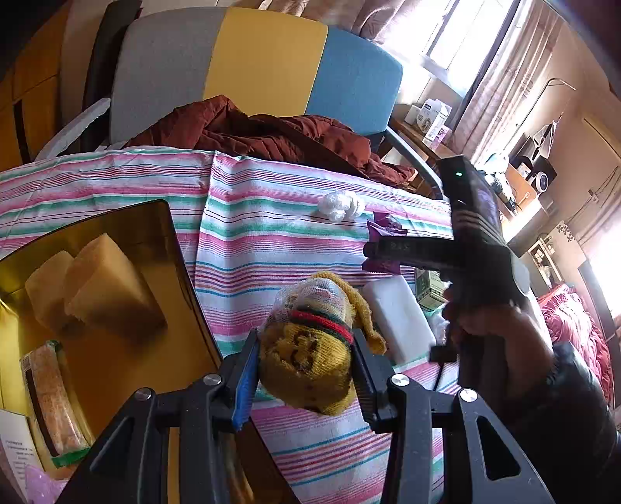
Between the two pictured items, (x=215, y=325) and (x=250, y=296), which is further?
(x=250, y=296)

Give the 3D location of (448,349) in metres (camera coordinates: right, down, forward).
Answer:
(0.120, 0.065, 0.165)

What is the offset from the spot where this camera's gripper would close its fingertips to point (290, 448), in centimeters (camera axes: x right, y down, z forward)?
(-1.1, 10.4, 1.8)

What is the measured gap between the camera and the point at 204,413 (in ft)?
0.189

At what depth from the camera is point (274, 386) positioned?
0.308 feet

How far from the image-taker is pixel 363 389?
0.260 feet

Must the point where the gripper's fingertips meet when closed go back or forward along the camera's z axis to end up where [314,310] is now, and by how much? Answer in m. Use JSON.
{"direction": "back", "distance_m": 0.031}

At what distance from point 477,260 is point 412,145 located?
116.3 cm

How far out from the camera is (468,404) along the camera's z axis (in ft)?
0.185

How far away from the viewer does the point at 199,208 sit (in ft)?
0.853

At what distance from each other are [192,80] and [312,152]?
1.864 feet

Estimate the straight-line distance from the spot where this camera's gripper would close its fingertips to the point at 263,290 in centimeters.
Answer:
10.3

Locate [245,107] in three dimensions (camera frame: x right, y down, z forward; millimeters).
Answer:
(-211, -584, 687)

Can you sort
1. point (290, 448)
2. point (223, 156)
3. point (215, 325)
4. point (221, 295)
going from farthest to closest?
point (223, 156), point (221, 295), point (215, 325), point (290, 448)

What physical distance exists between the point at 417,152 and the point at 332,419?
1.197 m

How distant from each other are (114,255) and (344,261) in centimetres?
24.1

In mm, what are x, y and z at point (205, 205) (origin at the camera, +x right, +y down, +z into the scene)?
(-119, -78, 260)

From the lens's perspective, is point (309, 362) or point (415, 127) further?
point (415, 127)

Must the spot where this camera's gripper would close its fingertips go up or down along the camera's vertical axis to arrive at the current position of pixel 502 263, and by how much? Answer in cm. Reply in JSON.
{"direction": "up", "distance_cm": 4.0}

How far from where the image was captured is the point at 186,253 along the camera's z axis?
221 millimetres

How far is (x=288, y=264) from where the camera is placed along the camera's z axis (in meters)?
0.256

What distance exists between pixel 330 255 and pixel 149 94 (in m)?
0.867

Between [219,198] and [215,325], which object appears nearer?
[215,325]

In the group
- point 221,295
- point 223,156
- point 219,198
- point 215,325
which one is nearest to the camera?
point 215,325

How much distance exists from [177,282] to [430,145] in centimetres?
130.2

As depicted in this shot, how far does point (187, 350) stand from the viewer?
0.563 feet

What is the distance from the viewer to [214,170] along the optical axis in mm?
306
